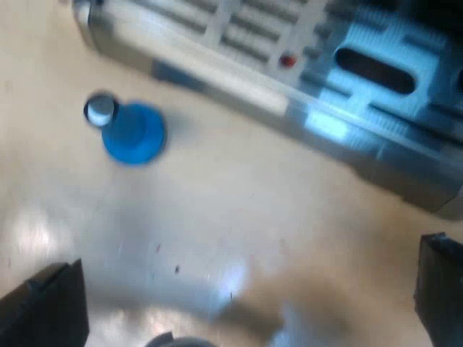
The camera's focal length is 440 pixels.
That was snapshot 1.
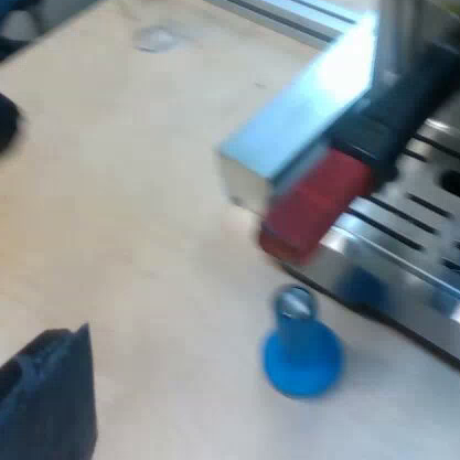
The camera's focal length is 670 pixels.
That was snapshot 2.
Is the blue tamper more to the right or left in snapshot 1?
Left.

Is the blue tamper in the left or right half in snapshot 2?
Right.

